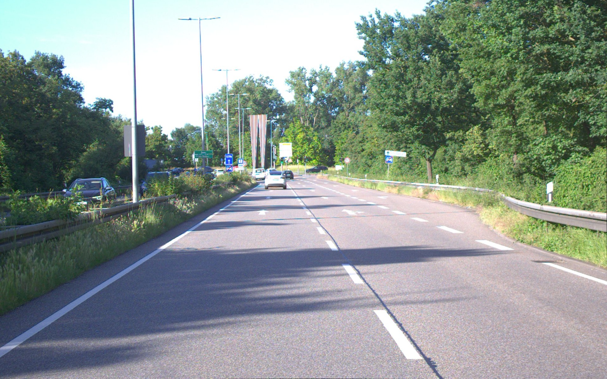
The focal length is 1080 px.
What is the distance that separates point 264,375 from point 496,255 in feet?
39.5

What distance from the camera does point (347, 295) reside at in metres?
13.1

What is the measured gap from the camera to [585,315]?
37.1 ft

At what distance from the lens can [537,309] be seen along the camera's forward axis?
11849mm

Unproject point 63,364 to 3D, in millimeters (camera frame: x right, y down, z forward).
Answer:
(-1881, 1405, 8541)

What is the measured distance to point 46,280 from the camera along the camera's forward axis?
44.8 ft

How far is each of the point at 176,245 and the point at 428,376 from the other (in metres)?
14.6

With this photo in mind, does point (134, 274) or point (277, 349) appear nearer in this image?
point (277, 349)

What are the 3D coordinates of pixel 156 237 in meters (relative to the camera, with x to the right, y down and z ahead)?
(-3.21, 1.15, 23.97)

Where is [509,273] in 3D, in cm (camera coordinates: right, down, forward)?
(305, 128, 1588)

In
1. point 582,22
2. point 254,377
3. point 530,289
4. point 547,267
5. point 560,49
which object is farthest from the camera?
point 560,49

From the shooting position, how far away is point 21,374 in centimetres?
804

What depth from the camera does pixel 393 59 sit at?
7034 cm

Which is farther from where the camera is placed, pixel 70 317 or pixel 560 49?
pixel 560 49

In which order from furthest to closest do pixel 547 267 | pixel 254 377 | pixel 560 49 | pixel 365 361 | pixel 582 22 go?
pixel 560 49, pixel 582 22, pixel 547 267, pixel 365 361, pixel 254 377

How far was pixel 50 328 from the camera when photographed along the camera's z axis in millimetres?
10386

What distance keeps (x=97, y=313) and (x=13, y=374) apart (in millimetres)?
3452

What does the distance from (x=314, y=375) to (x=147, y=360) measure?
1437 millimetres

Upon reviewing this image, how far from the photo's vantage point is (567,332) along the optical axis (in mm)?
10200

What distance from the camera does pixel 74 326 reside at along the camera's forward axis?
10607 mm

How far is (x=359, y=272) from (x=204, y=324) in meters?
5.74

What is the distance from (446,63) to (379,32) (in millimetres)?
5447

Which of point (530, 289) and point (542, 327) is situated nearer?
point (542, 327)
